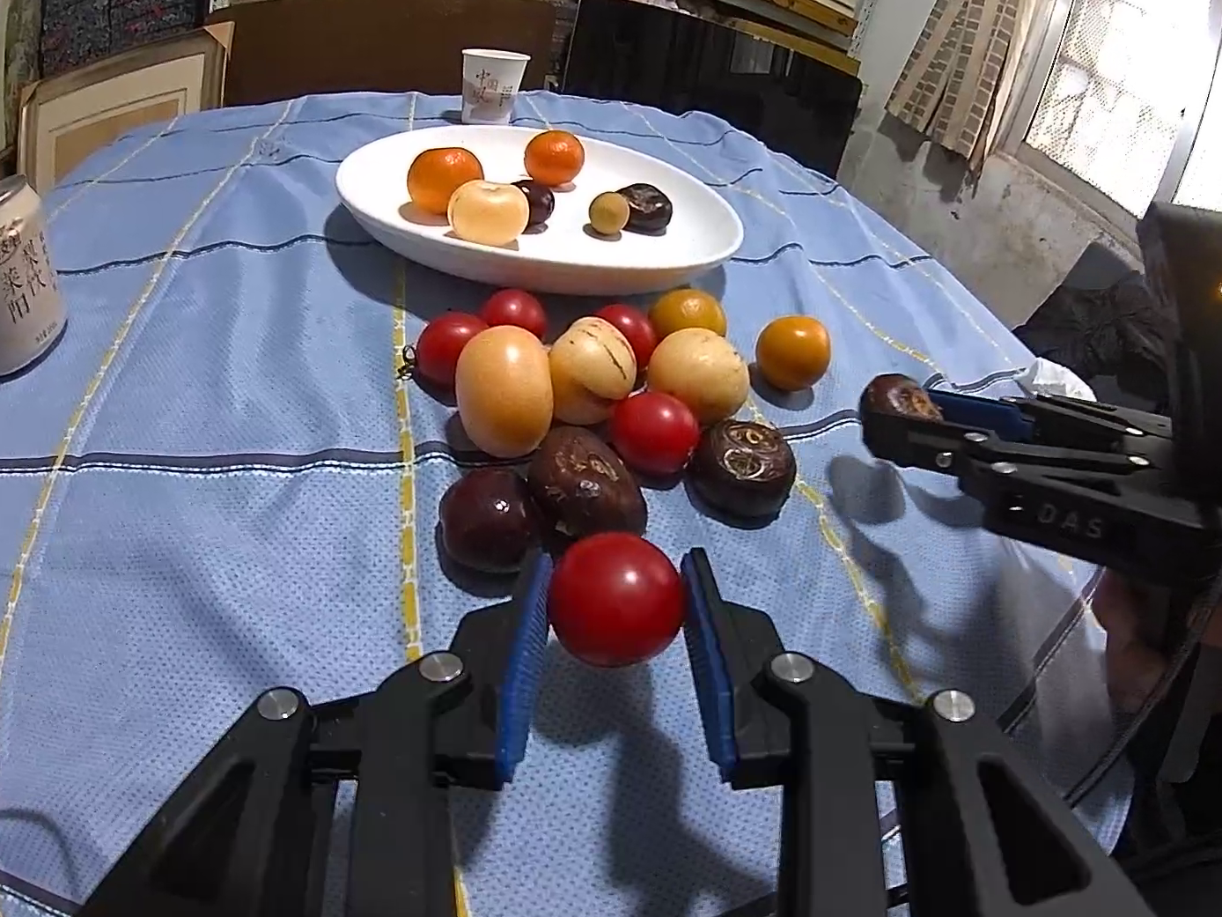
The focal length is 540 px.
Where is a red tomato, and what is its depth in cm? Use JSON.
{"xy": [615, 596], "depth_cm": 10.5}
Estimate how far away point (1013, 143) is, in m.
1.147
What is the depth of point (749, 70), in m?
1.270
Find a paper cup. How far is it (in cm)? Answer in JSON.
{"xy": [495, 83], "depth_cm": 46.5}
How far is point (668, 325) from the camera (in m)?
0.236
